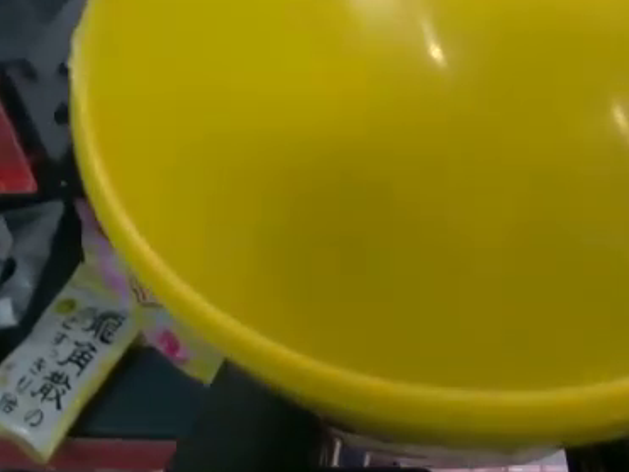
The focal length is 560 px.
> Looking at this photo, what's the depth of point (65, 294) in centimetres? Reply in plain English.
The depth is 67.9cm.
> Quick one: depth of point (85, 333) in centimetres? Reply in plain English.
63.2cm or so.
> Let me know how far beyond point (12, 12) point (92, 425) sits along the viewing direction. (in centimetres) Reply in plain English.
Point (92, 425) sits 36.9cm further back.
